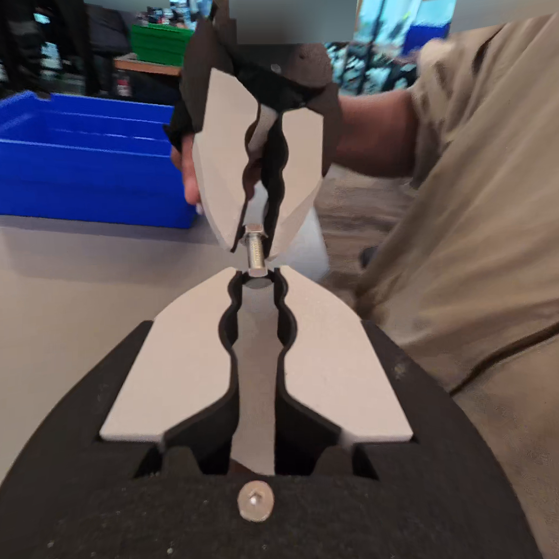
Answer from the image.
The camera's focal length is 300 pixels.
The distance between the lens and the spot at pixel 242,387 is 25 centimeters.
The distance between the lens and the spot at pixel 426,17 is 435 centimeters.
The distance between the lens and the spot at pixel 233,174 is 14 centimeters.
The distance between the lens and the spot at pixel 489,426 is 22 centimeters.
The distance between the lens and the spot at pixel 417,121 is 38 centimeters.
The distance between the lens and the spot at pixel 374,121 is 37 centimeters.
